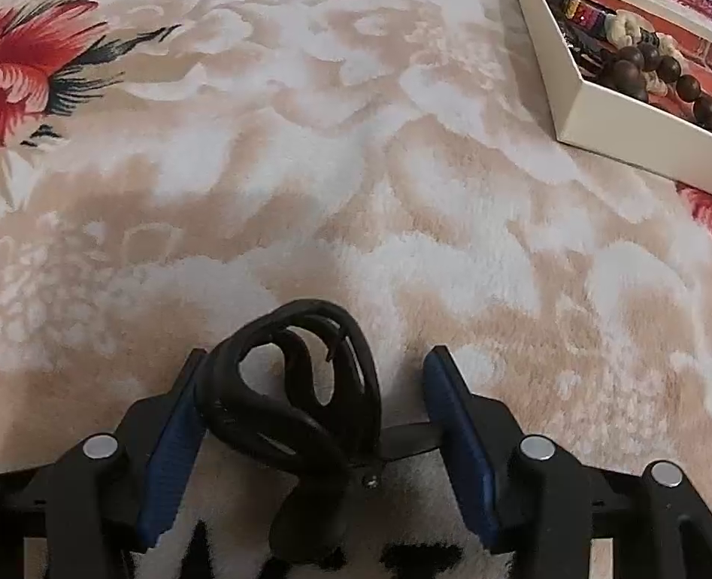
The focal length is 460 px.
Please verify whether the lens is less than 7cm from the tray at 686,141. No.
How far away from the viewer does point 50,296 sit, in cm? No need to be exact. ~13cm.
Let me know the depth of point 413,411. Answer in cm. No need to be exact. ~12cm.
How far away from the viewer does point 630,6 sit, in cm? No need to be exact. ~31cm.
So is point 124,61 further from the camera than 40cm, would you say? No.
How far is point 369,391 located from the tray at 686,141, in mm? ~194mm.
